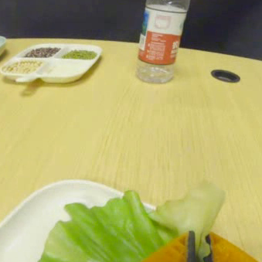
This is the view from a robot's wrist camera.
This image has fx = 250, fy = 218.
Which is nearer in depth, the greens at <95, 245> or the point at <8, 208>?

the greens at <95, 245>

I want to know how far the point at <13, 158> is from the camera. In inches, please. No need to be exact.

10 in

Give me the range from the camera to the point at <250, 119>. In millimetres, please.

302 mm

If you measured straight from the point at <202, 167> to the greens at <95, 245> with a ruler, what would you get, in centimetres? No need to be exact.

14 cm

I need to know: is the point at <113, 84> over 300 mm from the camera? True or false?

true

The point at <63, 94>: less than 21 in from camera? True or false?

true

